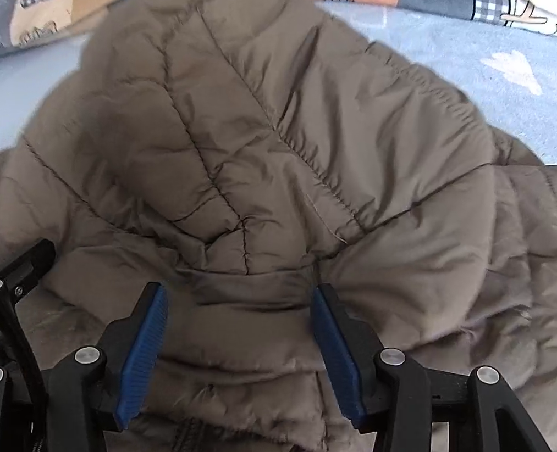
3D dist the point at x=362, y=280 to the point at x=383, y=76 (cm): 10
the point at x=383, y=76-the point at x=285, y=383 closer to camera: point at x=285, y=383
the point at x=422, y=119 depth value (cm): 14
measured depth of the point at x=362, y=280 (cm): 12
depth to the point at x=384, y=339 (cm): 11
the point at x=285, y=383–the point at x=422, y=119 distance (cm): 12
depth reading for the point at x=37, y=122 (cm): 17
